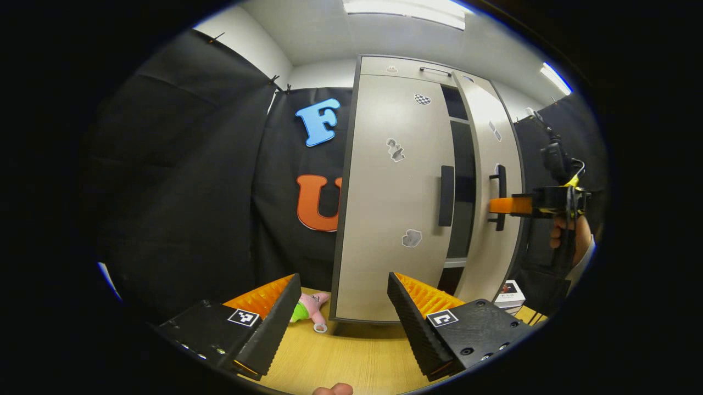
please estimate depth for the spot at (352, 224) 36.4 cm.
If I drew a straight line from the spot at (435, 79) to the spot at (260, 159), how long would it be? My estimate is 84.3 cm.
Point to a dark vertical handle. (446, 196)
